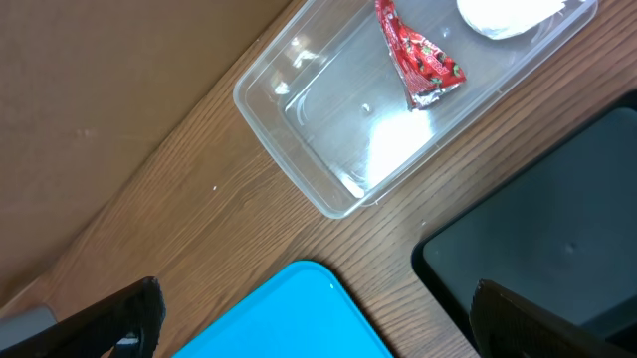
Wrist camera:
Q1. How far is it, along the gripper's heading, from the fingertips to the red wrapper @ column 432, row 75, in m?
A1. about 0.293 m

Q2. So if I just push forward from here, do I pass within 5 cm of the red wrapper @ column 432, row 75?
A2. nope

